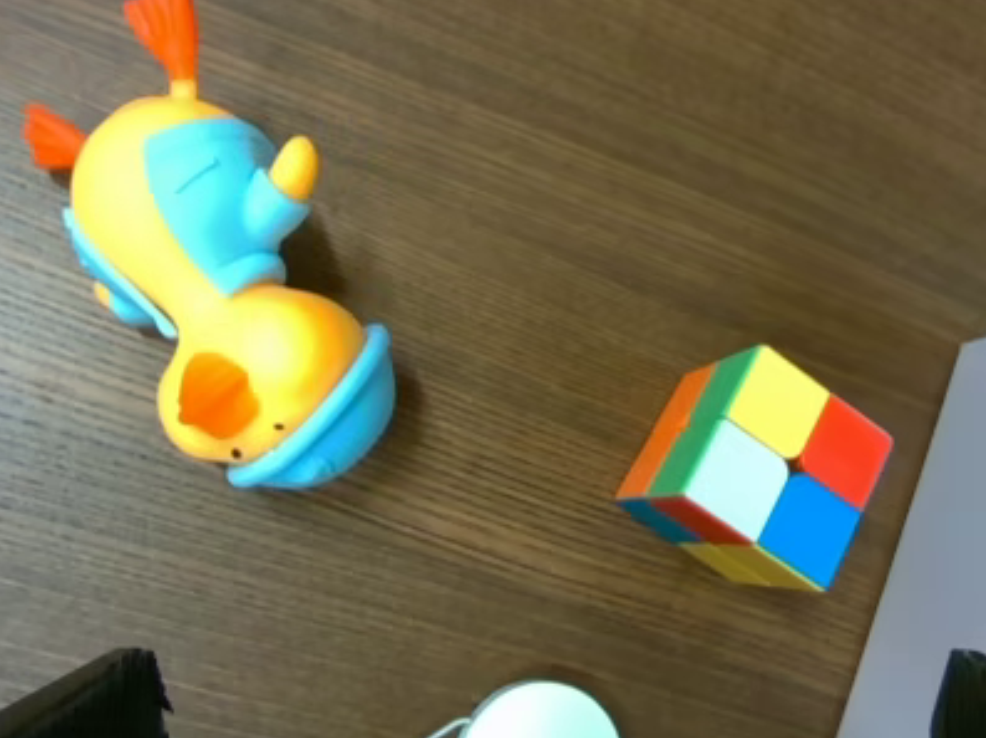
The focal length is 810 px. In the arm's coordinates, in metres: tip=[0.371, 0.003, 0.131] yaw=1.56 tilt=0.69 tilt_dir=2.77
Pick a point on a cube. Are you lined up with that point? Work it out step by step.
Cube: pixel (763, 455)
Where the gripper would land, going straight down: (409, 606)
Offset right in the image ≈ 0.087 m
Offset up in the image ≈ 0.042 m
Image right, in the arm's axes = (cos(yaw), sin(yaw)) = (cos(1.56), sin(1.56)) = (0.011, 1.000)
Image up, in the arm's axes = (-sin(yaw), cos(yaw)) = (-1.000, 0.011)
Move = offset right × image right + offset up × image up = 0.087 × (0.011, 1.000) + 0.042 × (-1.000, 0.011) = (-0.041, 0.087) m
Target = tip + move = (0.371, 0.003) + (-0.041, 0.087) = (0.330, 0.090) m
Length of the move = √((-0.041)² + 0.087²) = 0.096 m
Lined up (within 0.02 m)? 0.096 ≥ 0.02, so no
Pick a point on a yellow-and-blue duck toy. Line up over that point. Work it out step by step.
Yellow-and-blue duck toy: pixel (189, 195)
Where the gripper would land, going straight down: (409, 606)
Offset right in the image ≈ -0.060 m
Offset up in the image ≈ 0.096 m
Image right, in the arm's axes = (cos(yaw), sin(yaw)) = (cos(1.56), sin(1.56)) = (0.011, 1.000)
Image up, in the arm's axes = (-sin(yaw), cos(yaw)) = (-1.000, 0.011)
Move = offset right × image right + offset up × image up = -0.060 × (0.011, 1.000) + 0.096 × (-1.000, 0.011) = (-0.097, -0.059) m
Target = tip + move = (0.371, 0.003) + (-0.097, -0.059) = (0.274, -0.056) m
Length of the move = √((-0.097)² + (-0.059)²) = 0.114 m
Lined up before moving (within 0.02 m)? 0.114 ≥ 0.02, so no
